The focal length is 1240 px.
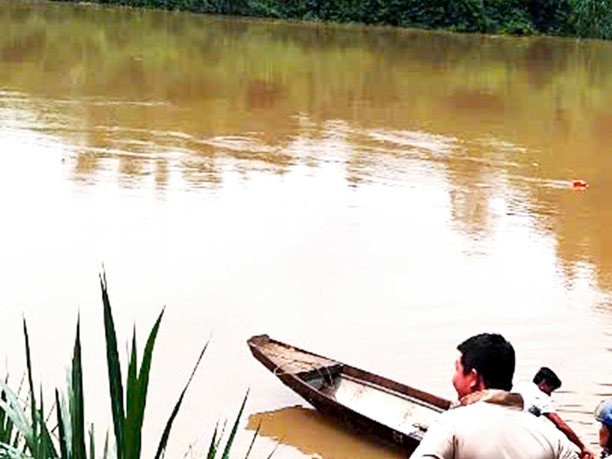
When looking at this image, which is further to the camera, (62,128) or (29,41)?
(29,41)

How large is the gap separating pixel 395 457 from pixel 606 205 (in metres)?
6.47

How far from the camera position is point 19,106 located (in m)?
16.3

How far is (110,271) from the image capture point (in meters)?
8.62

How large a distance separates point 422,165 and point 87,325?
6.42 m

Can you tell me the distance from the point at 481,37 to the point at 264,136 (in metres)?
17.4

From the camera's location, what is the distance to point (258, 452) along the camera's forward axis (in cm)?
596

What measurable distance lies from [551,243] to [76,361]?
26.1 ft

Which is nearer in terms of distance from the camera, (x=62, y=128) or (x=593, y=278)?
(x=593, y=278)

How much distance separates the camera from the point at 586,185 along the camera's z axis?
12501 millimetres

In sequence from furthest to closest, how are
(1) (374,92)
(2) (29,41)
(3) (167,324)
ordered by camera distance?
(2) (29,41)
(1) (374,92)
(3) (167,324)

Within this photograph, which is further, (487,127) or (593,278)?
(487,127)

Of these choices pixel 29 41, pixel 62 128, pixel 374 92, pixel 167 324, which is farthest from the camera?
pixel 29 41

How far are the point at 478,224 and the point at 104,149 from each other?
15.4ft

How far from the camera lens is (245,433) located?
20.3 feet

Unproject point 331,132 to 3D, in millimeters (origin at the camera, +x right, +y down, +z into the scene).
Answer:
(318, -1199, 15375)

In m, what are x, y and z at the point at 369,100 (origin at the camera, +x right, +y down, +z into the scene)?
(0.94, -1.90, 18.25)

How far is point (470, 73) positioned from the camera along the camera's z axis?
22.4 m

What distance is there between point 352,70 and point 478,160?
826cm

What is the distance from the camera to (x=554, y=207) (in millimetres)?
11507

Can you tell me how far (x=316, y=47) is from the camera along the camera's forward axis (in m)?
25.7

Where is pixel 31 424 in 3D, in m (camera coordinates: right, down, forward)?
(-0.53, 0.38, 2.51)

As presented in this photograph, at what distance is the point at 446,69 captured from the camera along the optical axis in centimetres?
2286
